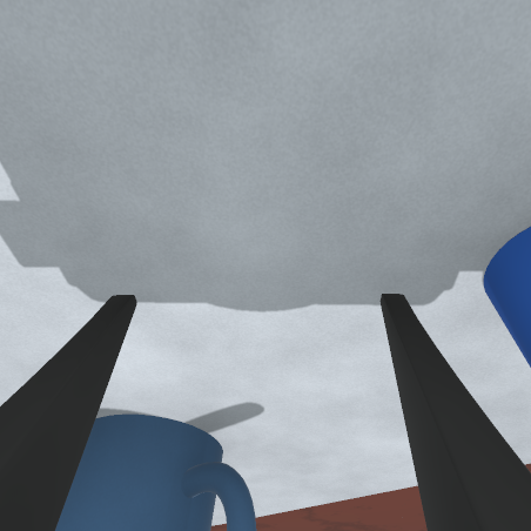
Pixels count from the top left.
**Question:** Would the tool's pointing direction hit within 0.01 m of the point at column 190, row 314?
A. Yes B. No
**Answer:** B

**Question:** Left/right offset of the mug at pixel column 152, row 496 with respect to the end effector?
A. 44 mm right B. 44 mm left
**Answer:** B

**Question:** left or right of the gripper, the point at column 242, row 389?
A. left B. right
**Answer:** A

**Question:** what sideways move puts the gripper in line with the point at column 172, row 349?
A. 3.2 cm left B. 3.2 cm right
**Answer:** A

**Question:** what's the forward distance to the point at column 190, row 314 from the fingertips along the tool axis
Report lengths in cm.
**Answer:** 0.6 cm.

